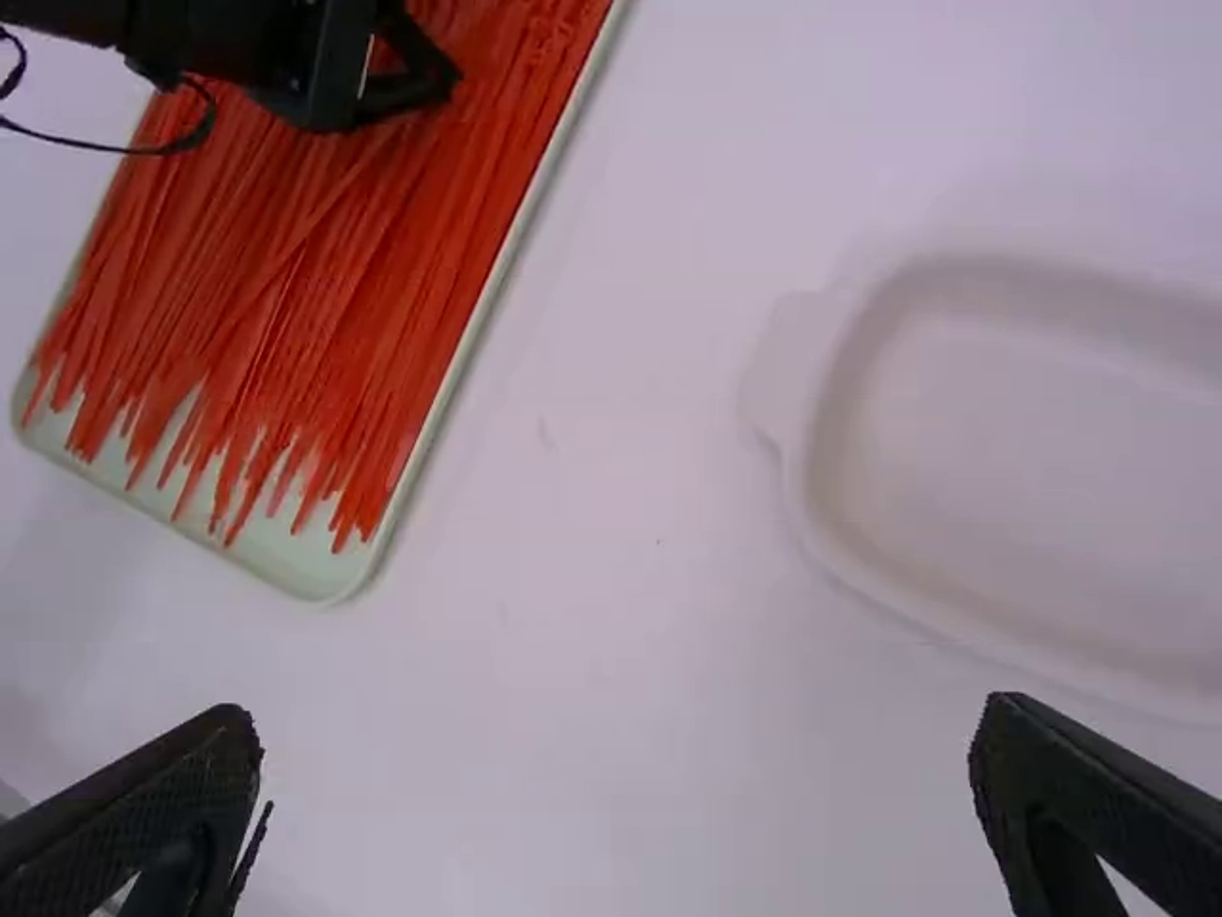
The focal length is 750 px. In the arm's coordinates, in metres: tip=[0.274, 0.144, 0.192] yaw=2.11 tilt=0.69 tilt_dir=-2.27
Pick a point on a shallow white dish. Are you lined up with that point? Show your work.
Shallow white dish: pixel (1011, 461)
Where the gripper would land if lowered straight down: (764, 651)
Offset right in the image ≈ 0.101 m
Offset up in the image ≈ 0.074 m
Image right, in the arm's axes = (cos(yaw), sin(yaw)) = (cos(2.11), sin(2.11)) = (-0.513, 0.858)
Image up, in the arm's axes = (-sin(yaw), cos(yaw)) = (-0.858, -0.513)
Move = offset right × image right + offset up × image up = 0.101 × (-0.513, 0.858) + 0.074 × (-0.858, -0.513) = (-0.115, 0.049) m
New position = tip + move = (0.274, 0.144) + (-0.115, 0.049) = (0.159, 0.193) m
Length of the move = √((-0.115)² + 0.049²) = 0.125 m
Lined up (within 0.02 m)? 0.125 ≥ 0.02, so no
